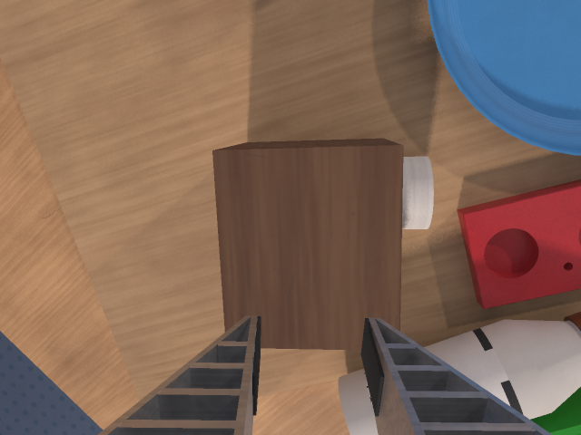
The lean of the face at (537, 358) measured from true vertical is 49 deg.
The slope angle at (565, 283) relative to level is 0 deg.
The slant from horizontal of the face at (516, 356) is 46 deg.
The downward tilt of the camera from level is 77 deg.
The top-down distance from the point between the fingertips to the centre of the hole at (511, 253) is 9 centimeters.
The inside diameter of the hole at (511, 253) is 3 centimeters.
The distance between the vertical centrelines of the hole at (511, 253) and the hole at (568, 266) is 3 centimeters.
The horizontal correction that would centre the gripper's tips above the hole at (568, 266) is 12 centimeters.
